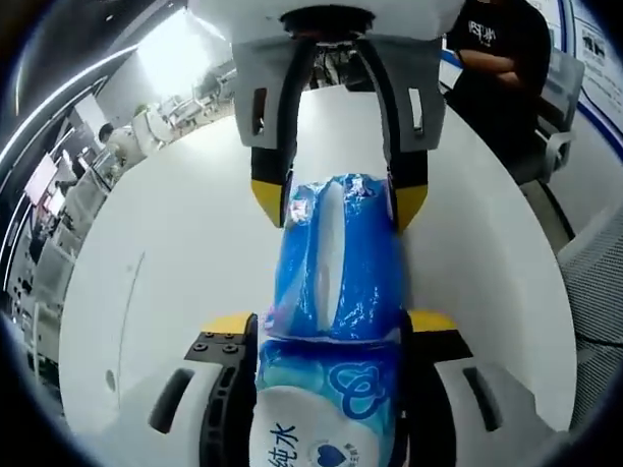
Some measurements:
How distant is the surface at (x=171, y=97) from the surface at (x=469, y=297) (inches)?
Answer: 191.6 inches
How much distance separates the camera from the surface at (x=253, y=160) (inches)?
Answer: 4.6 inches
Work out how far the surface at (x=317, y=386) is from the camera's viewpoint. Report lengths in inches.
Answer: 3.5 inches
